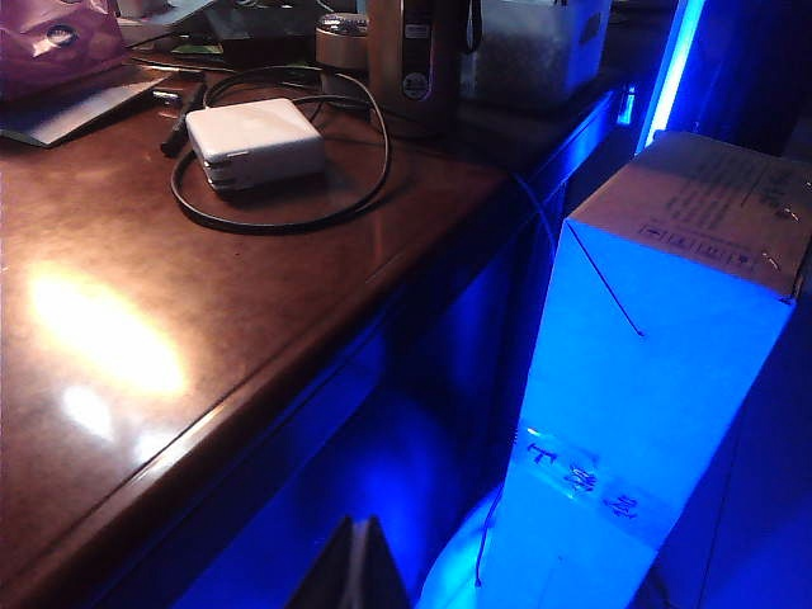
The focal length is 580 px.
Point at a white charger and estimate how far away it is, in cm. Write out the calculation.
Location: (249, 145)
Endpoints: (197, 154), (314, 129)
Apparent size = sqrt((314 - 197)^2 + (154 - 129)^2) = 120 px
Actual size: about 8.1 cm
Depth = focal length * actual size / apparent size = 580 * 8.1 / 120 = 39.1 cm
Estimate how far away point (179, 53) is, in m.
0.63
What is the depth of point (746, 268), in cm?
28.0
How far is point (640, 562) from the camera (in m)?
0.41
